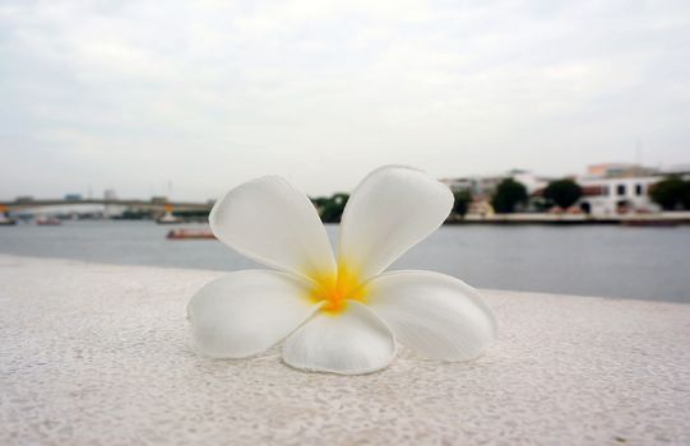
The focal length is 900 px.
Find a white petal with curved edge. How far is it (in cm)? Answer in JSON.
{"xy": [248, 312], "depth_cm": 21.1}
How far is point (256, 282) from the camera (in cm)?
21.9
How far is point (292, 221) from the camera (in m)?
0.223
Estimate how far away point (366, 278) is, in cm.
22.2
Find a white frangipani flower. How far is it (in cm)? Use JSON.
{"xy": [342, 284], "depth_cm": 22.2}
